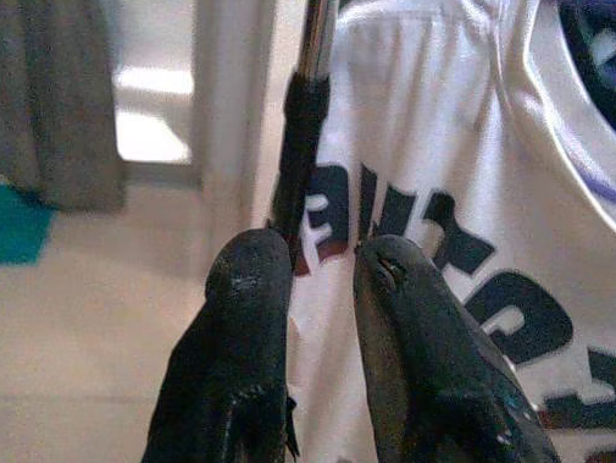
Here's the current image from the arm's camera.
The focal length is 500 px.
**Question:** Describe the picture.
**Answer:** A black two-fingered gripper reaches toward a white sleeveless shirt with dark lettering, beside a metal and black pole, with a grey curtain and pale tiled floor in the background.

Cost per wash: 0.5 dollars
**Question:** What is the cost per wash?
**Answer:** The cost per wash is 0.5 dollars.

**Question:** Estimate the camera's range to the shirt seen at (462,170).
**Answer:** Approx. 322 mm

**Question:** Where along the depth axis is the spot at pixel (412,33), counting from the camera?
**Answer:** Approx. 313 mm

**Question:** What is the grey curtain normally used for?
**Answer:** Covering a window or door

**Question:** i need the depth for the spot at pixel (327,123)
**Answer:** Approx. 374 mm

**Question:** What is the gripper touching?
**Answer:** The gripper's fingers are at a white garment with dark lettering, close to a dark pole, but it isn't clear whether they touch either.

